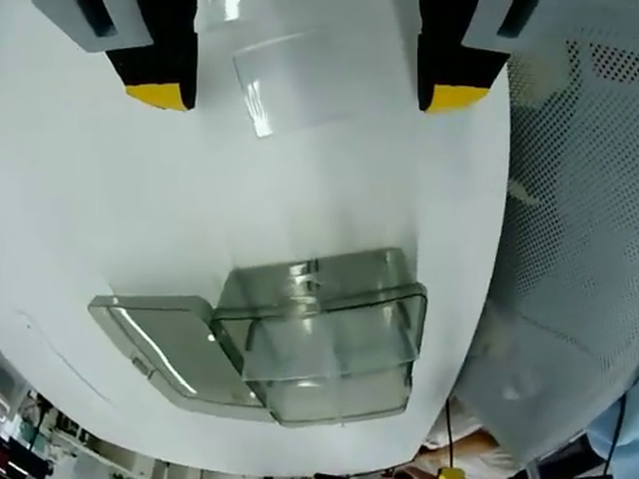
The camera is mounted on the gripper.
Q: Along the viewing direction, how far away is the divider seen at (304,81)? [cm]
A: 11.8 cm
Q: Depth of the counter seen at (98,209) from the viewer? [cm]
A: 14.5 cm
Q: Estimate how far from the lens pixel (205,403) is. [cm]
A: 23.2 cm
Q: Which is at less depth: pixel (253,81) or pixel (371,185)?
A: Pixel (253,81)
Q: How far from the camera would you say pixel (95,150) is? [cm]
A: 12.4 cm
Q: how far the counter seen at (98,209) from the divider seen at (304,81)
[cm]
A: 15.9 cm
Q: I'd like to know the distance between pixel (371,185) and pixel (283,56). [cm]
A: 8.3 cm
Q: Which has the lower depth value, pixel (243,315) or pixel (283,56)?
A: Pixel (283,56)
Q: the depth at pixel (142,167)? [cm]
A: 13.4 cm
